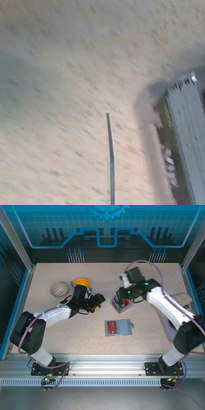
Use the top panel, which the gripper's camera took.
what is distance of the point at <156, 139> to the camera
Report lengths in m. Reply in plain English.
Seen from the camera, the point at <156, 139> lies at a depth of 0.281 meters.
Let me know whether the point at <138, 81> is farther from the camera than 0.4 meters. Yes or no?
no
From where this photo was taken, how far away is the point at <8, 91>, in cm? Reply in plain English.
The distance between the lens and the point at <8, 91> is 32.7 centimeters.
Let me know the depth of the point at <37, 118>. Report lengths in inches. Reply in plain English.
The camera is separated from the point at <37, 118> by 12.4 inches.
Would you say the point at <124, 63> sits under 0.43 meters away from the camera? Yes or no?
yes
